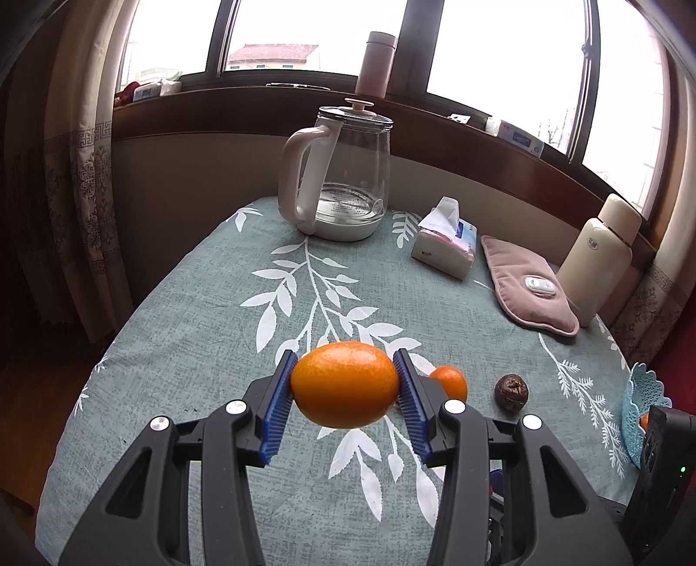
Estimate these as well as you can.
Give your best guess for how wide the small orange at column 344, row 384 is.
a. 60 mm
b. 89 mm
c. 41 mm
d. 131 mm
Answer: c.
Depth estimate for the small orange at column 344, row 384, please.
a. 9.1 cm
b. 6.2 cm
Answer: a.
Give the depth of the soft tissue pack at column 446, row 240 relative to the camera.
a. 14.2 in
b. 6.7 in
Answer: a.
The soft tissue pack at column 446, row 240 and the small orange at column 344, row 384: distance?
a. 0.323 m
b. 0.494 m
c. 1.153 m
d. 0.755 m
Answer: a.
